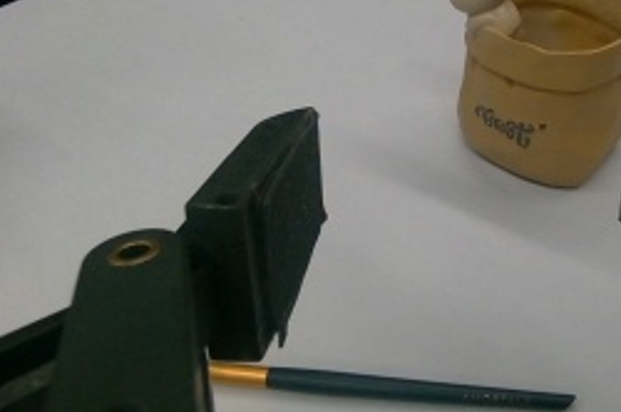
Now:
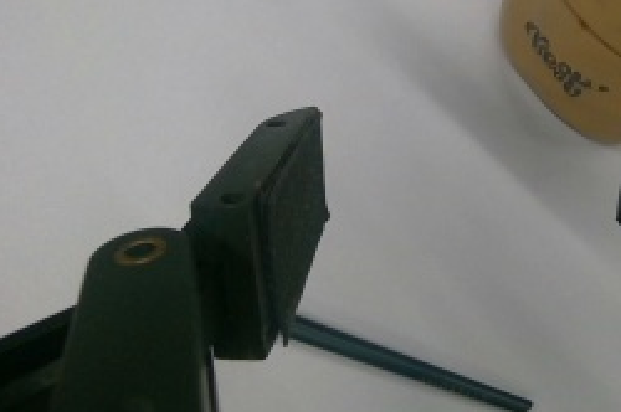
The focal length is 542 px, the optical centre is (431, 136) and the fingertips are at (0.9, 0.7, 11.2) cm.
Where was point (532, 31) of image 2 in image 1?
[480, 111]
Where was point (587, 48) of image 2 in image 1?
[519, 98]
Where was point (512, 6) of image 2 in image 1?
[462, 104]
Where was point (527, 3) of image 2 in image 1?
[470, 94]
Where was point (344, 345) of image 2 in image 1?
[361, 385]
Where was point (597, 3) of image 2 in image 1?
[511, 58]
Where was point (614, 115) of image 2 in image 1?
[563, 150]
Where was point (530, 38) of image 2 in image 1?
[481, 117]
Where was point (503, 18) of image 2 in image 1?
[459, 122]
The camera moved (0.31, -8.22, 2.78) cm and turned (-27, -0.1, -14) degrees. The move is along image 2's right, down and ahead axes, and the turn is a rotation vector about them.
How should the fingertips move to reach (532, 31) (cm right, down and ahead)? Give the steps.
Same point in image 1: (480, 111)
Lens distortion: small
Without the rotation = (480, 111) rotated by (27, 0.1, 14) degrees = (528, -154)
Disparity in y = -154 - 31 = -185 px
Pixels from centre = -154 - 136 = -290 px
Depth = (focal length * move down - pixels from centre * move ahead) / disparity = (542 * (-8.22) - (-290) * 2.78) / (-185) = (-4455.24 - (-806.2)) / (-185) = -3649.04 / (-185) = 19.7 cm
Right of the camera = (x - centre x) * depth / focal length = (532 - 431) * 19.7 / 542 = 3.7 cm
Down from the camera = (y - centre y) * depth / focal length = (31 - 136) * 19.7 / 542 = -3.8 cm
From the fingertips = (right, down, depth) - fingertips = (3.7, -3.8, 19.7) - (0.9, 0.7, 11.2) = (2.8, -4.5, 8.5) cm
Would the fingertips close on that exact spot? no
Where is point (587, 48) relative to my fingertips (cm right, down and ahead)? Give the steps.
Same point in image 1: (519, 98)
Lens distortion: small
Without the rotation = (519, 98) rotated by (27, 0.1, 14) degrees = (576, -158)
Disparity in y = -158 - 48 = -206 px
Pixels from centre = -158 - 136 = -294 px
Depth = (focal length * move down - pixels from centre * move ahead) / disparity = (542 * (-8.22) - (-294) * 2.78) / (-206) = (-4455.24 - (-817.32)) / (-206) = -3637.92 / (-206) = 17.7 cm
Right of the camera = (x - centre x) * depth / focal length = (587 - 431) * 17.7 / 542 = 5.1 cm
Down from the camera = (y - centre y) * depth / focal length = (48 - 136) * 17.7 / 542 = -2.9 cm
From the fingertips = (right, down, depth) - fingertips = (5.1, -2.9, 17.7) - (0.9, 0.7, 11.2) = (4.2, -3.6, 6.5) cm
Would the fingertips close on that exact spot? no
